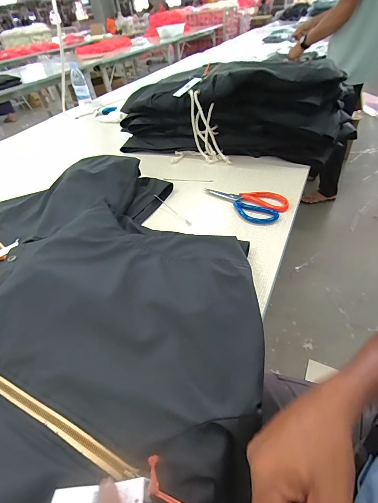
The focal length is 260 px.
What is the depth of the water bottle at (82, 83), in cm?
124.0
